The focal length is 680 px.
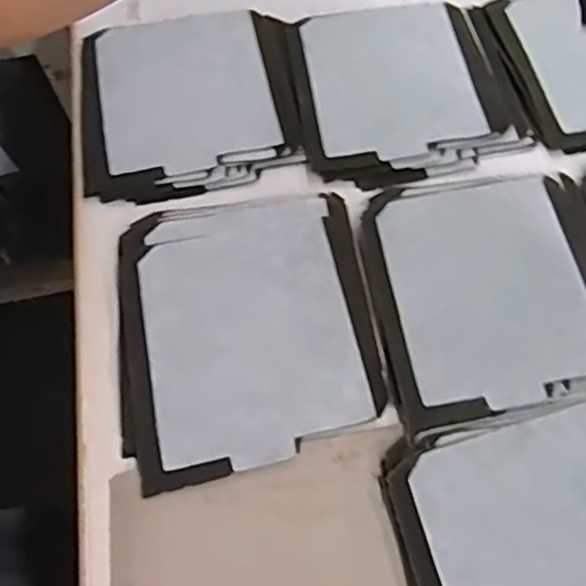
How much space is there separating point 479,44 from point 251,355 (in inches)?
10.86

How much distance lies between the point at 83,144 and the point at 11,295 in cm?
71.9

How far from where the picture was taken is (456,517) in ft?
1.066

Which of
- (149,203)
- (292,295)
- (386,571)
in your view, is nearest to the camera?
(386,571)

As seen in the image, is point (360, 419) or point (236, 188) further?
point (236, 188)

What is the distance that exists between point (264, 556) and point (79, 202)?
0.757 ft

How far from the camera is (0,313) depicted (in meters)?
1.221

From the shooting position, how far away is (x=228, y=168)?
1.387ft

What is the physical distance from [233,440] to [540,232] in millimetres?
213

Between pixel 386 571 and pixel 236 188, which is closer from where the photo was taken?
pixel 386 571

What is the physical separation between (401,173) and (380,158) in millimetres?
17

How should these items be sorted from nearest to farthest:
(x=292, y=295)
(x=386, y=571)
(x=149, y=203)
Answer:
(x=386, y=571)
(x=292, y=295)
(x=149, y=203)

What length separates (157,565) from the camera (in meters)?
0.329

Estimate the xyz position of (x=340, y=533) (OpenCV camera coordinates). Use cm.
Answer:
(2.3, 11.5, 33.3)

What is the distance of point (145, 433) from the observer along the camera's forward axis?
0.352 metres

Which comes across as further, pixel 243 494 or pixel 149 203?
pixel 149 203

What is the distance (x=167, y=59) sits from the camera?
461mm

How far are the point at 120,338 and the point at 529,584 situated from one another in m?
0.236

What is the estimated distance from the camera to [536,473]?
0.330 meters

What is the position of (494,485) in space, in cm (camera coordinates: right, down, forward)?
(9.8, 9.3, 33.0)

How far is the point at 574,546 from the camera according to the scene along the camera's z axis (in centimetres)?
31.4

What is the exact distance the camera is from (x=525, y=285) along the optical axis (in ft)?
1.242

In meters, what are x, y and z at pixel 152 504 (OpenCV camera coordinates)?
(-0.067, 0.101, 0.340)
